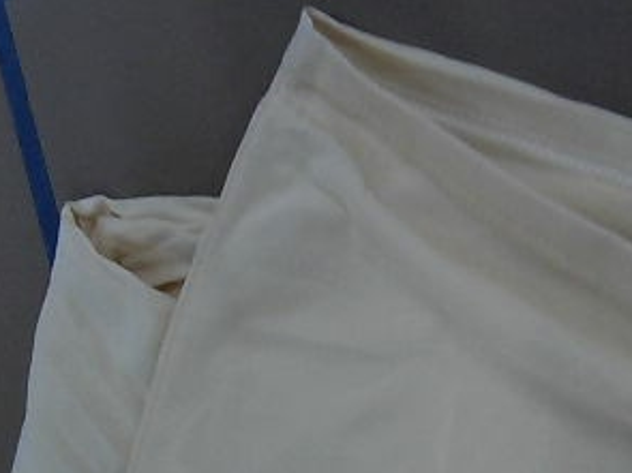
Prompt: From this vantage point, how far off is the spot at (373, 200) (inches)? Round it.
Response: 13 inches.

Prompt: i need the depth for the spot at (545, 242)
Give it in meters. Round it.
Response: 0.32 meters.

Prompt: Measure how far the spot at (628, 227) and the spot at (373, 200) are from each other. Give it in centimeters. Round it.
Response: 8 centimeters.

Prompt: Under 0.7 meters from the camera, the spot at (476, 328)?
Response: Yes.

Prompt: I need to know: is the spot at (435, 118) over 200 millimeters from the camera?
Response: Yes.

